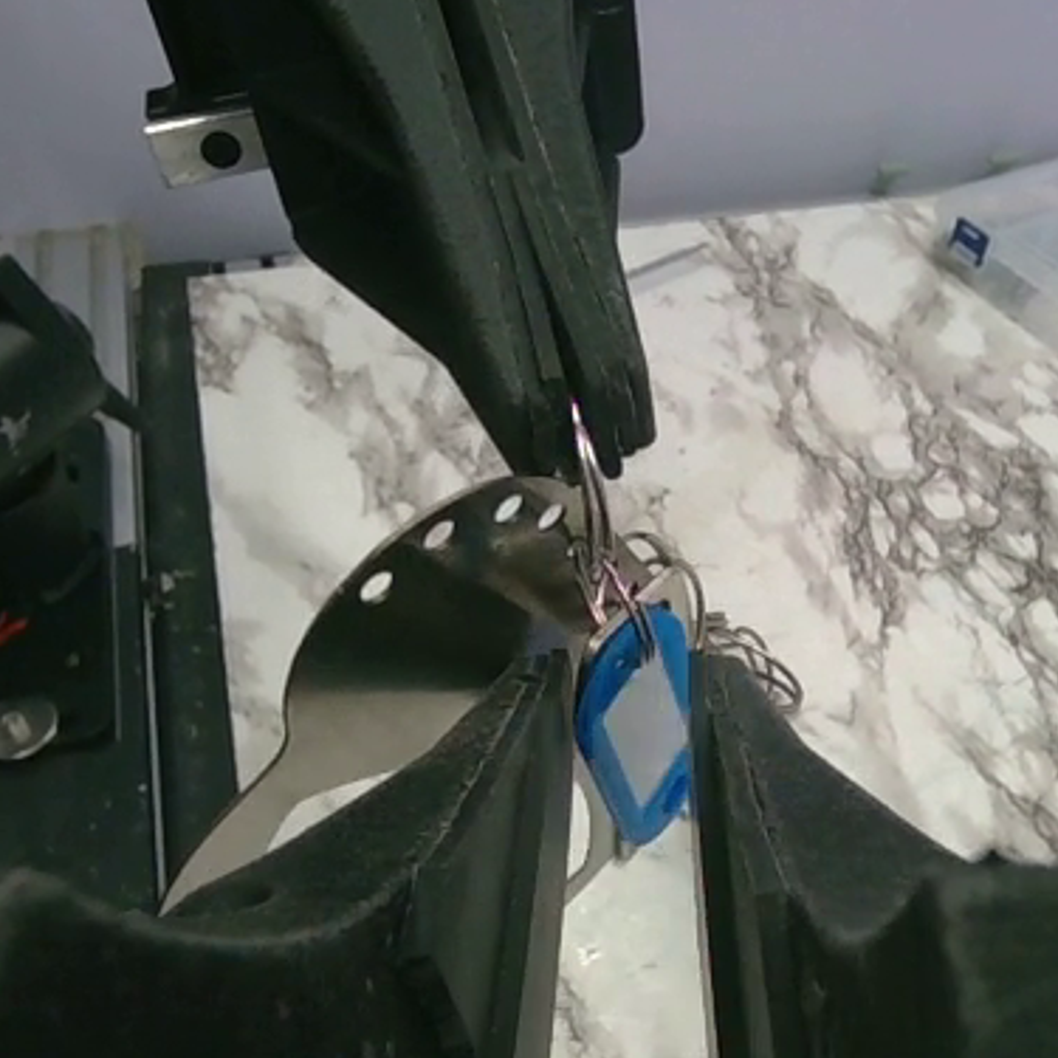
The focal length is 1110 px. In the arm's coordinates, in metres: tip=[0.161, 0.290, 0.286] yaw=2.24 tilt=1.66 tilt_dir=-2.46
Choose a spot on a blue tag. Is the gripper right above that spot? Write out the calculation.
Blue tag: pixel (622, 675)
Going straight down, the gripper lands at: (628, 686)
Error right in the image ≈ -0.001 m
Error up in the image ≈ -0.002 m
Image right, in the arm's axes = (cos(yaw), sin(yaw)) = (cos(2.24), sin(2.24)) = (-0.620, 0.784)
Image up, in the arm's axes = (-sin(yaw), cos(yaw)) = (-0.784, -0.620)
Move = error right × image right + error up × image up = -0.001 × (-0.620, 0.784) + (-0.002) × (-0.784, -0.620) = (0.002, 0.000) m
Goal = tip + move = (0.161, 0.290) + (0.002, 0.000) = (0.163, 0.290) m
Distance to move = √(0.002² + 0.000²) = 0.002 m
Lined up (within 0.02 m)? 0.002 < 0.02, so yes
